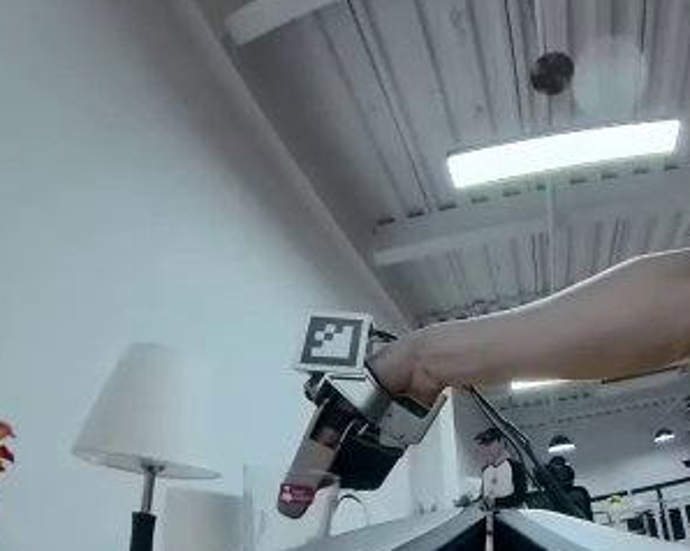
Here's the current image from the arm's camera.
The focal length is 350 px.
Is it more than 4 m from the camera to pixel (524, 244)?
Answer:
No
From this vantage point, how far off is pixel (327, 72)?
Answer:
1.84 m
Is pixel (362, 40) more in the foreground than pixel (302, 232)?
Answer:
Yes
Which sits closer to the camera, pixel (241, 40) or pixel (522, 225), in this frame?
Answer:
Pixel (241, 40)
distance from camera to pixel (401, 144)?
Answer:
2.11 m
